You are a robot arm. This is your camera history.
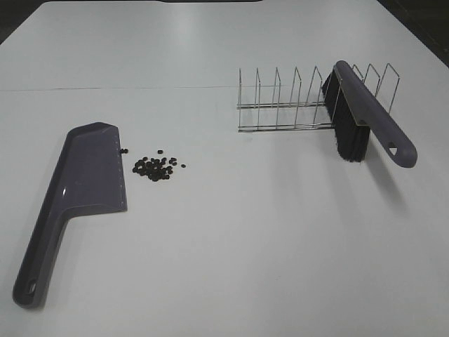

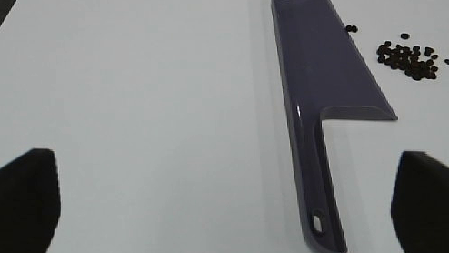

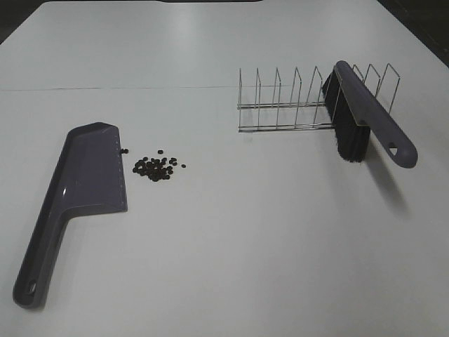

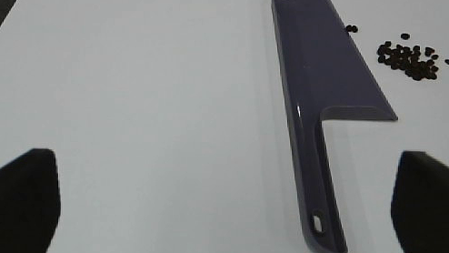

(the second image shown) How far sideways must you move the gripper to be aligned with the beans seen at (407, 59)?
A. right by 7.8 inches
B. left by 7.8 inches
A.
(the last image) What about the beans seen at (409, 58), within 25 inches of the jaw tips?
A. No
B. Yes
B.
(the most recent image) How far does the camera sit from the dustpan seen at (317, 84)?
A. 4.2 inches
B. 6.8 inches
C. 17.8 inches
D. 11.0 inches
C.
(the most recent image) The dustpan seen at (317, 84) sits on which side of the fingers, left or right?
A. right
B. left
A.
